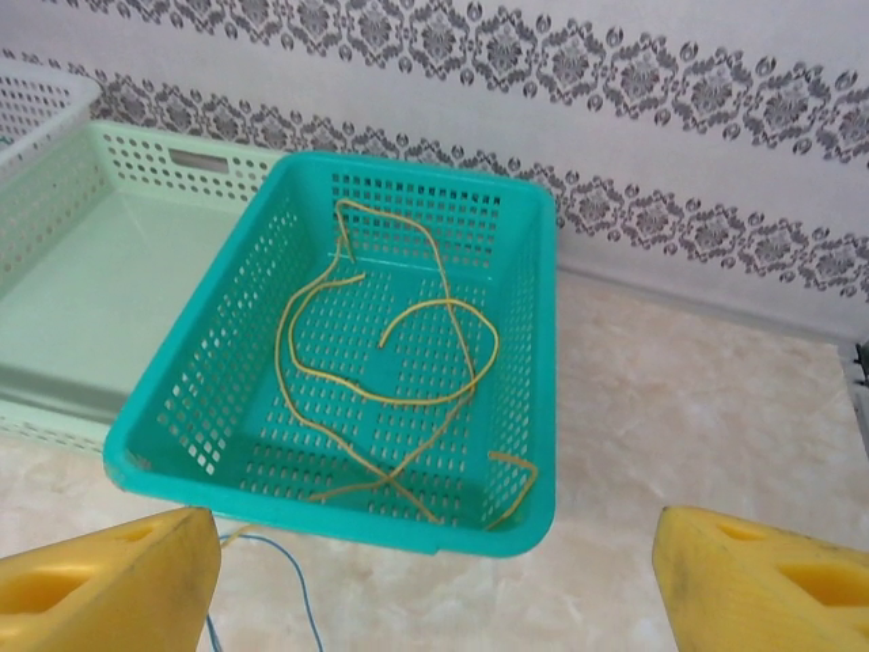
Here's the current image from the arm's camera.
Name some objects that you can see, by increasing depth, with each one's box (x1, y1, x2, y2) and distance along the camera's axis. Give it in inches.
teal plastic basket: [103, 152, 555, 556]; 15.2 in
light green plastic basket: [0, 122, 281, 452]; 22.1 in
white plastic basket: [0, 58, 100, 183]; 23.6 in

